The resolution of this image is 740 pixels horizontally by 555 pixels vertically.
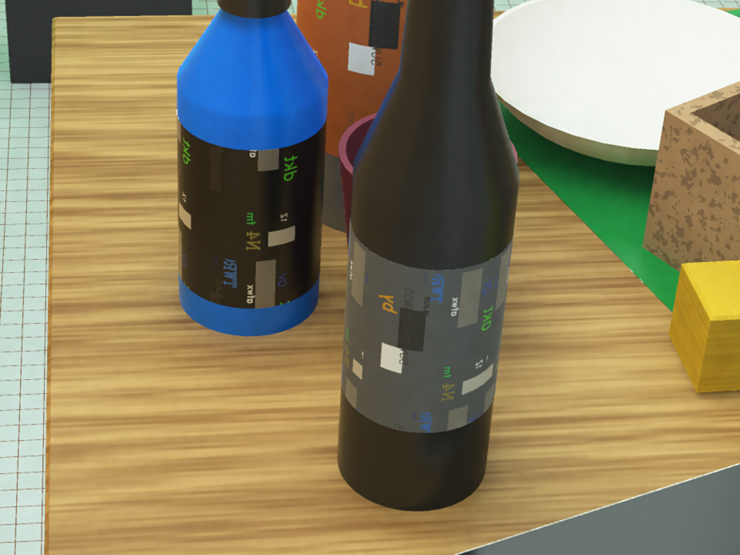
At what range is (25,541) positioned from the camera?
1959mm

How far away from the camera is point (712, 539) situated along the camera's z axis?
0.706 meters

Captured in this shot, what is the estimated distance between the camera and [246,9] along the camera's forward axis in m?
0.735

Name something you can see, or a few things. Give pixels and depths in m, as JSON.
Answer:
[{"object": "bowl", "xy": [610, 68], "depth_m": 1.012}]

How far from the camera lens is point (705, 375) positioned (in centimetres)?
78.5

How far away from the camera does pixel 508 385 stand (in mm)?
790

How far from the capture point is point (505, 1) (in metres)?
3.040

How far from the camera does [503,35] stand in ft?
3.250

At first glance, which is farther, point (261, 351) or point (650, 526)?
point (261, 351)

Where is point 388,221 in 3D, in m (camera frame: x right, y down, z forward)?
(0.006, -0.020, 0.651)

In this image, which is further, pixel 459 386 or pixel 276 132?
pixel 276 132

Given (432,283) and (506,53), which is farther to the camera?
(506,53)

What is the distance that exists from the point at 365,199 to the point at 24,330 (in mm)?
1656

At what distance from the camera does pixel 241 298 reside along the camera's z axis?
796mm

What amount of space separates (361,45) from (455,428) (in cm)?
20.0

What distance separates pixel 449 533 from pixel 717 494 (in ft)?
0.352

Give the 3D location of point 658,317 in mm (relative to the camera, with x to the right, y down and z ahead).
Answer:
(130, 18, 835)

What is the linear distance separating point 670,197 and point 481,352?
20.2 cm
